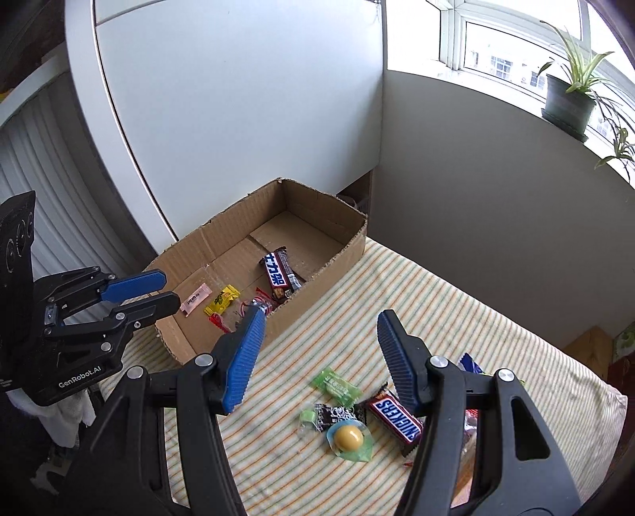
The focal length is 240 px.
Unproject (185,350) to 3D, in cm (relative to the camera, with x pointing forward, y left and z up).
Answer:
(22.0, 14.4, -10.8)

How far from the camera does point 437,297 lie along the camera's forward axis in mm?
271

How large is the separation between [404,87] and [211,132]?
0.50 meters

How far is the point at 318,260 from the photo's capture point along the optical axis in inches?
12.49

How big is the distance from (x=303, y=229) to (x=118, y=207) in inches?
13.88

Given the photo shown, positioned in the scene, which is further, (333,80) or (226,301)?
(333,80)

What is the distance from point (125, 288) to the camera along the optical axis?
0.467 feet

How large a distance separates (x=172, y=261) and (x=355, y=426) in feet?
0.94

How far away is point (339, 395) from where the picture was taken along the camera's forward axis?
8.05 inches

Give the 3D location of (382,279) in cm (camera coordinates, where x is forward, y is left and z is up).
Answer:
(29.6, -7.9, -3.6)

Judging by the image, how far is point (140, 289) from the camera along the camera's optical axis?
154mm

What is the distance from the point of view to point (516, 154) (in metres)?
0.41

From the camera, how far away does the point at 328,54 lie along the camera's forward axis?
370 millimetres

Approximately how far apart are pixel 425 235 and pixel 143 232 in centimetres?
78.1

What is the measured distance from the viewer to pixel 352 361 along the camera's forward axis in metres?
0.23

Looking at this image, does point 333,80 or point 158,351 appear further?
point 333,80

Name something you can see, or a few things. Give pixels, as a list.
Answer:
- brown cardboard box [337, 254]

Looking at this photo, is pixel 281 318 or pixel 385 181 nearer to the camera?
pixel 281 318
